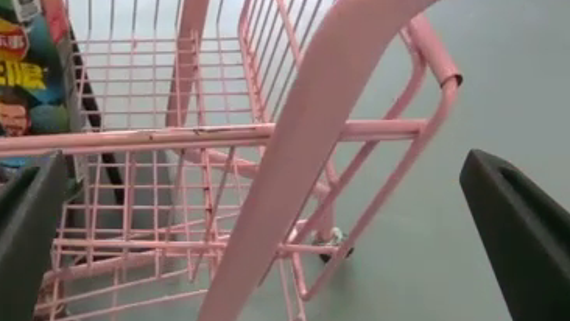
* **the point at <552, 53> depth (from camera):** 1.618 meters
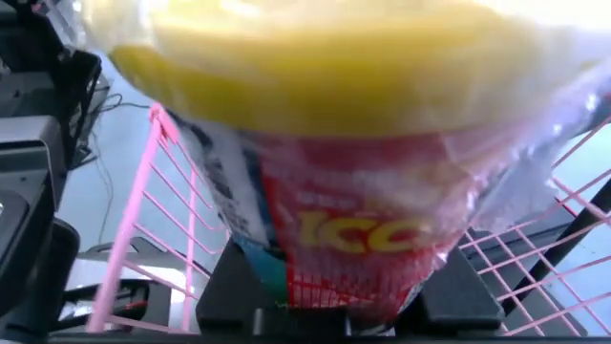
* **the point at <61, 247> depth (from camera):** 0.419 meters
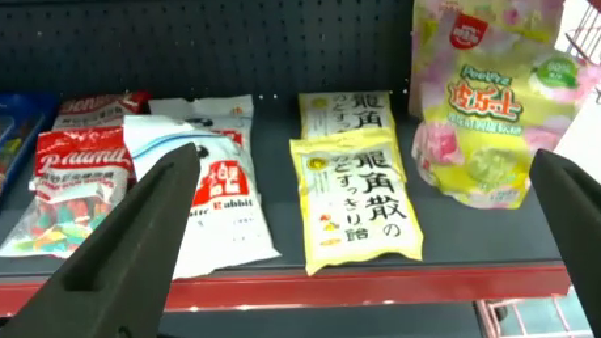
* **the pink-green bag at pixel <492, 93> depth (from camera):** 0.400 meters
